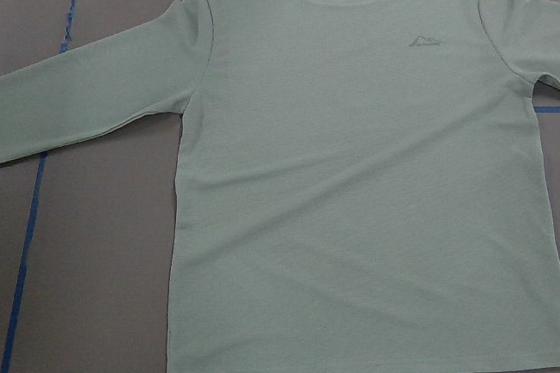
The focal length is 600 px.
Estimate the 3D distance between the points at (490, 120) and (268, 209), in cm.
35.3
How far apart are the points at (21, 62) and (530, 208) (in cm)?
79.6
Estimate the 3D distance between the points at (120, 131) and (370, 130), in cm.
36.9
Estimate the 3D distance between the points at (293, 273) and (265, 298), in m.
0.05
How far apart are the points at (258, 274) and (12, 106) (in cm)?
45.2
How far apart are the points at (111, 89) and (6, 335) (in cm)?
37.2
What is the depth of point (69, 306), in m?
0.79
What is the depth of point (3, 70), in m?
0.92
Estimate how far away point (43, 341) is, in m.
0.78
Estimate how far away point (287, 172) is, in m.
0.86
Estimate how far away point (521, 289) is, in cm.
80.3
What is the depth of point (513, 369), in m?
0.77
